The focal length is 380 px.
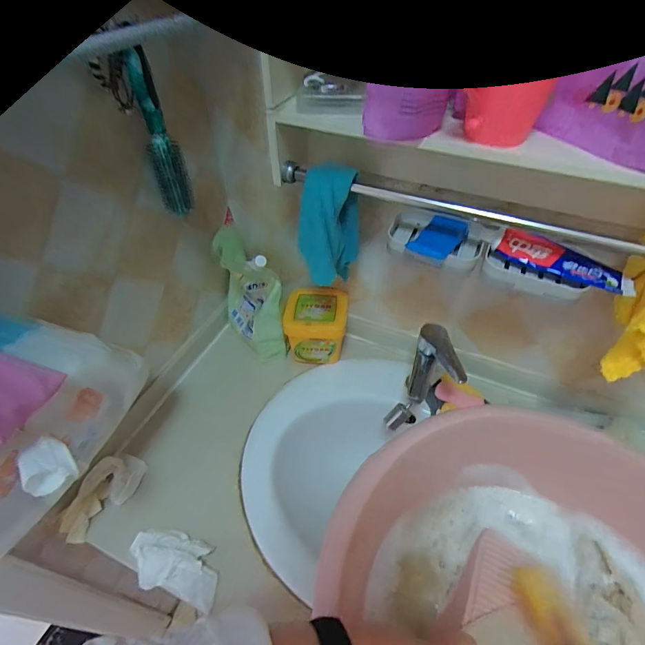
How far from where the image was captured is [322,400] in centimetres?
72.6

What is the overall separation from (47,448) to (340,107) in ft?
1.588

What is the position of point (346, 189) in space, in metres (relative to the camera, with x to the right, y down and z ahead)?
(0.032, -0.176, 0.510)

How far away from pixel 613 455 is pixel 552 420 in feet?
0.253

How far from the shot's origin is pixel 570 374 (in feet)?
2.202

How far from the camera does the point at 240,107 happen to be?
1.908 feet

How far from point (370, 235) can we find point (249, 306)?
0.284m

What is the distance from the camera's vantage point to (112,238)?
543 millimetres

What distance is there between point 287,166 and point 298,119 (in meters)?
0.070

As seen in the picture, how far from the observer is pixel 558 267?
1.565 ft

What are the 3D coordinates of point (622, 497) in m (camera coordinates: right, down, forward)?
(0.376, 0.220, 0.481)

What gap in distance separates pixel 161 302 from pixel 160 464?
283 millimetres

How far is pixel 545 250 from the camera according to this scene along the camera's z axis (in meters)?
0.488

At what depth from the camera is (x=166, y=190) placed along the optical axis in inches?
20.85

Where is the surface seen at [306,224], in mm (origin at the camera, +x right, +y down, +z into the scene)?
(-22, -135, 528)

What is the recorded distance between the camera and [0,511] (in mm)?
397

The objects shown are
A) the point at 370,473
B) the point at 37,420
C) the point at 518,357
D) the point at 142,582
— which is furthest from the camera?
the point at 518,357

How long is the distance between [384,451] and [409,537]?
0.536 ft

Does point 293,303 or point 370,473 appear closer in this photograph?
point 370,473

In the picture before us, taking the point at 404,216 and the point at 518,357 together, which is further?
the point at 518,357

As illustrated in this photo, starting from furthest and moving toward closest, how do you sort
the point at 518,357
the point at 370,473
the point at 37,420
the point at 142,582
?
1. the point at 518,357
2. the point at 142,582
3. the point at 370,473
4. the point at 37,420

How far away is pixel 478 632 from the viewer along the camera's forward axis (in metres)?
0.411

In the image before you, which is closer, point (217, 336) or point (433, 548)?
point (433, 548)
